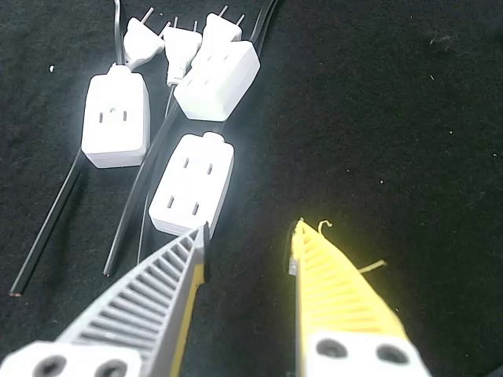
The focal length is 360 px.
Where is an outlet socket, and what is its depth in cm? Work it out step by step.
Pixel: (192, 184)
Endpoints: (163, 174), (224, 194)
Size in pixels = √((224 - 163)² + (194 - 174)²) = 64 px
Actual size ≈ 3.0 cm
Depth = focal length · actual size / size in pixels = 360 · 3.0 / 64 = 16.9 cm
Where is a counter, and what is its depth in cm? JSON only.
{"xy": [393, 118], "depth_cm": 21.7}
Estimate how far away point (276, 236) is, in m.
0.18
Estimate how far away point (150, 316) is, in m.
0.09
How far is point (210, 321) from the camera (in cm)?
16.0
